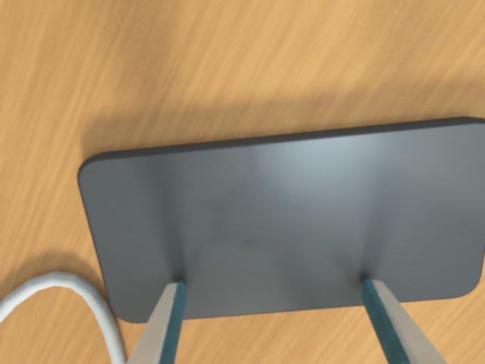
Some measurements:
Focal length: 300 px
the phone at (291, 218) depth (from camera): 109 millimeters
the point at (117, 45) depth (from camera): 100 millimeters
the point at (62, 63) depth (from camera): 102 millimeters
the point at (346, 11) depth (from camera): 97 millimeters
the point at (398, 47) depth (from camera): 100 millimeters
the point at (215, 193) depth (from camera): 106 millimeters
